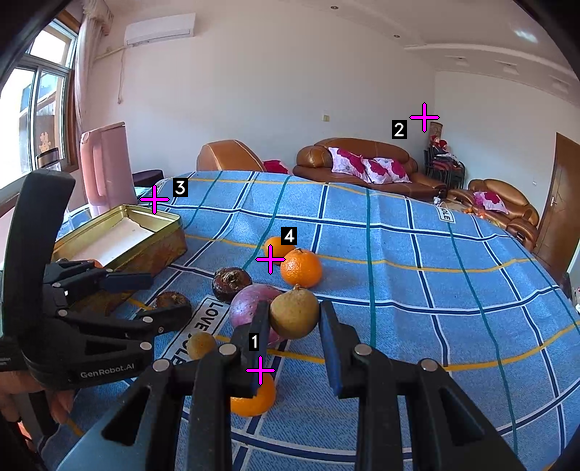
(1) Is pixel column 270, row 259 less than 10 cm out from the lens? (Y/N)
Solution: N
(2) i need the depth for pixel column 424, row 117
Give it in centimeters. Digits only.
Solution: 309.4
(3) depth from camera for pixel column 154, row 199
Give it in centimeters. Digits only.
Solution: 42.6
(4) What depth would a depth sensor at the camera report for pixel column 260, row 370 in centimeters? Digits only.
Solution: 7.8
